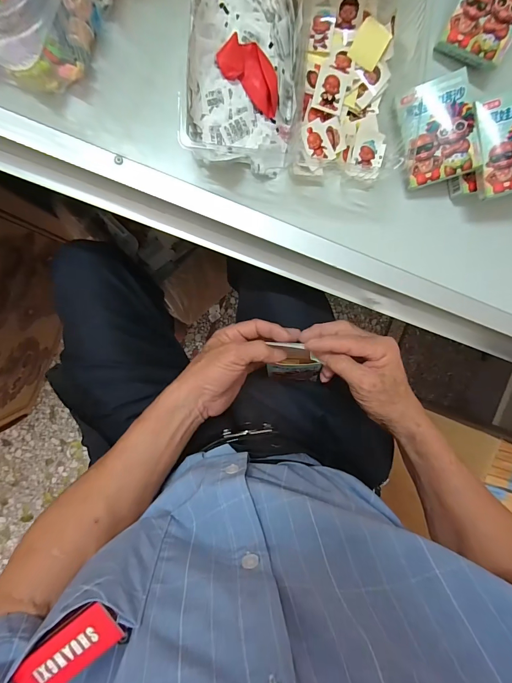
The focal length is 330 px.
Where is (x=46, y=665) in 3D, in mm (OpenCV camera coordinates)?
(-107, 165, 169)

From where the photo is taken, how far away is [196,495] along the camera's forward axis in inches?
10.83

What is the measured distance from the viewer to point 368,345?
0.342 metres

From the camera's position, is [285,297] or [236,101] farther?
[285,297]

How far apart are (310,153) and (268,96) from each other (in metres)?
0.064

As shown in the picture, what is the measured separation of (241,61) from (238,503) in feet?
1.217

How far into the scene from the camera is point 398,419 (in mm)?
346

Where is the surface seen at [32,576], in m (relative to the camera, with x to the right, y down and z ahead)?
(-0.181, 0.190, 0.268)

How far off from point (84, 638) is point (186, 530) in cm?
9.8

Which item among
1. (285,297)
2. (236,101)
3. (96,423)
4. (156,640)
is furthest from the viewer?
(285,297)

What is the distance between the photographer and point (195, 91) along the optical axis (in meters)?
0.289

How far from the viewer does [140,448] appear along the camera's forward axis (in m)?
0.330

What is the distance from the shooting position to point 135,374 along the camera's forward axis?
18.73 inches

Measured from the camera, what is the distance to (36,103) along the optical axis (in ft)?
1.001

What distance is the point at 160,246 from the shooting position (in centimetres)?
76.7

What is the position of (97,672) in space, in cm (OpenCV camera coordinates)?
(-8.7, 18.2, 18.2)

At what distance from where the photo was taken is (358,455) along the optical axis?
0.410 meters

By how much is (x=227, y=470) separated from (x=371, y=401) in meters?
0.163

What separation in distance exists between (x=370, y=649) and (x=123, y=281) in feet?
1.538

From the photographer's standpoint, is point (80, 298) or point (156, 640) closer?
point (156, 640)

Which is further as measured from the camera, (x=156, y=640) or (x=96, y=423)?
(x=96, y=423)

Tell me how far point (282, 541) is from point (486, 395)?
47.83 inches

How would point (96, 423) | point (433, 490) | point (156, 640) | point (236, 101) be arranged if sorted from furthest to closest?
point (96, 423) > point (433, 490) > point (236, 101) > point (156, 640)
